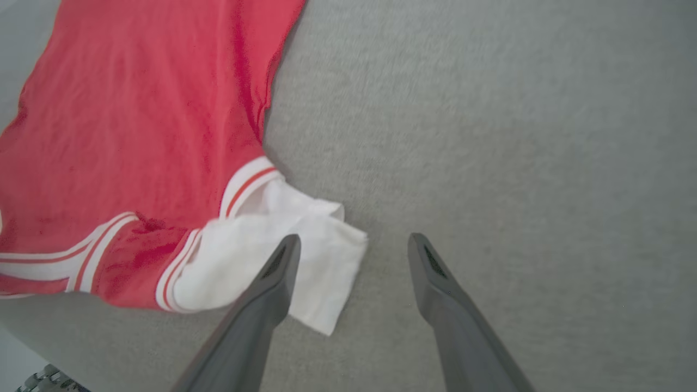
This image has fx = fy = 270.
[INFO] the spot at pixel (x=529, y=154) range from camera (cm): 14
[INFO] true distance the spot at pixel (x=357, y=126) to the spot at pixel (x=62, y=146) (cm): 26
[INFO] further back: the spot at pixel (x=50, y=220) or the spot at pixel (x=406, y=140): spot at pixel (x=50, y=220)
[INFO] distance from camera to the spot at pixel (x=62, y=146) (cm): 22
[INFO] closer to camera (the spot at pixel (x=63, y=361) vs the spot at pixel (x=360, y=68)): spot at pixel (x=360, y=68)
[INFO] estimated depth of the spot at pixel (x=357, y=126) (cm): 17
